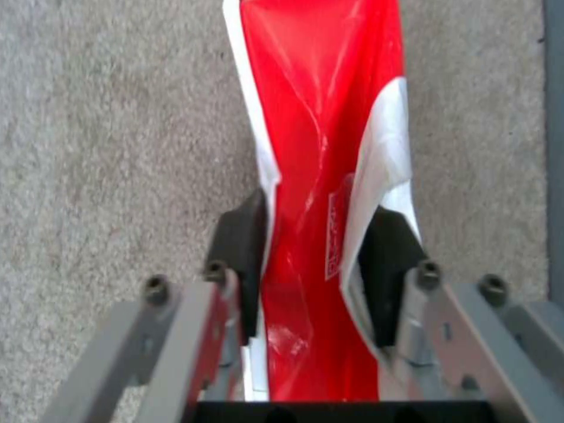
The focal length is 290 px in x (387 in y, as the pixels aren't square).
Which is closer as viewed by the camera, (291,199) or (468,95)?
(291,199)

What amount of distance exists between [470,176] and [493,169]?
0.055 feet

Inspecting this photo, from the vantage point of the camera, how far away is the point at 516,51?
0.18 m

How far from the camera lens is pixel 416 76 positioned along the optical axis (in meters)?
0.17

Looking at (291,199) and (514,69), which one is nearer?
(291,199)

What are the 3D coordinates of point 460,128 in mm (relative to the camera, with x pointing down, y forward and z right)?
(-39, 178, 111)

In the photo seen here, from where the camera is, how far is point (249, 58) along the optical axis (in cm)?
12.7

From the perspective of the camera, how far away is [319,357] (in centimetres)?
12.8

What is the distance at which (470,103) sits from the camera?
18.0 centimetres

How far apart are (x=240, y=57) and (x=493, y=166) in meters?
0.16

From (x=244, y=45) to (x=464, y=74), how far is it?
0.14 meters

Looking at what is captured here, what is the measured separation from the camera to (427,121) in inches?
6.81

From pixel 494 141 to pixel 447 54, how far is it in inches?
2.02

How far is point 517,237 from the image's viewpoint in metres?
0.18

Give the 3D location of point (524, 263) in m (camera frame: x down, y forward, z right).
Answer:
(0.024, 0.175, 0.150)

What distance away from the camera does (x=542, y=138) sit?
17.6 cm

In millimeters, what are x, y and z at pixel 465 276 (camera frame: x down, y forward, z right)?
(29, 172, 111)

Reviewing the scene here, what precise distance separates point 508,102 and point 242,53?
0.560 ft

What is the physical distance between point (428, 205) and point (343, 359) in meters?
0.09

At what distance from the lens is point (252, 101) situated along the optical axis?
0.420 feet
